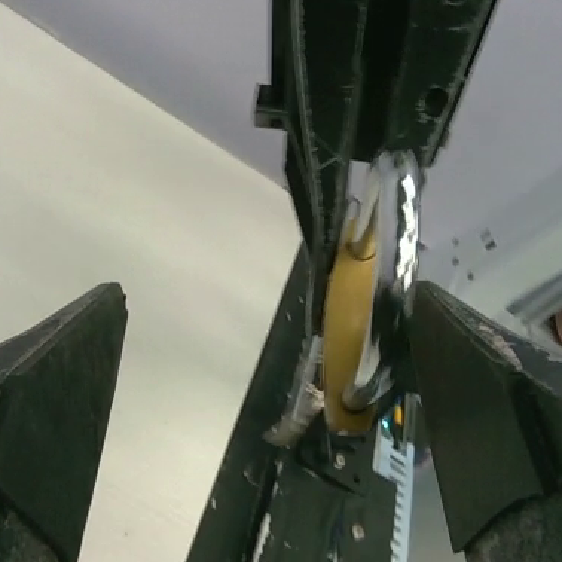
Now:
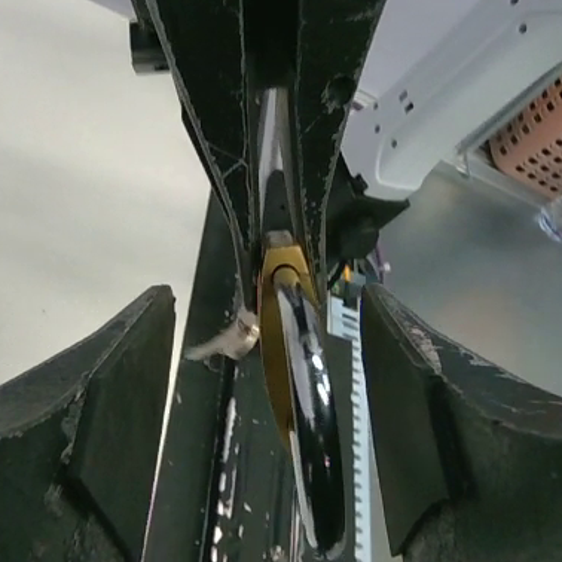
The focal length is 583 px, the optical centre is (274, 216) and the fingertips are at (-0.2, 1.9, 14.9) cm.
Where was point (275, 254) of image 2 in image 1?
[351, 269]
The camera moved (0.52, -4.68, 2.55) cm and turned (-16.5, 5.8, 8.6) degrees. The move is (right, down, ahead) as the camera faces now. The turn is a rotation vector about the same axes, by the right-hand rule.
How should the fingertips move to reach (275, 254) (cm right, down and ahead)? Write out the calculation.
Match in image 1: (351, 269)
Lens distortion: small
Without the rotation = (351, 269) rotated by (16.5, -5.8, -8.6) degrees = (287, 92)
Shift in y = 92 - 254 = -162 px
Pixels from centre = 92 - 216 = -124 px
Depth = (focal length · move down - pixels from centre · move ahead) / shift = (583 · (-4.68) - (-124) · 2.55) / (-162) = (-2728.44 - (-316.2)) / (-162) = -2412.24 / (-162) = 14.9 cm
Right of the camera = (x - centre x) · depth / focal length = (275 - 274) · 14.9 / 583 = 0.0 cm
Down from the camera = (y - centre y) · depth / focal length = (254 - 216) · 14.9 / 583 = 1.0 cm
Offset = (right, down, depth) - fingertips = (0.0, 1.0, 14.9) - (-0.2, 1.9, 14.9) = (0.2, -0.9, 0.0) cm
Between the fingers? maybe
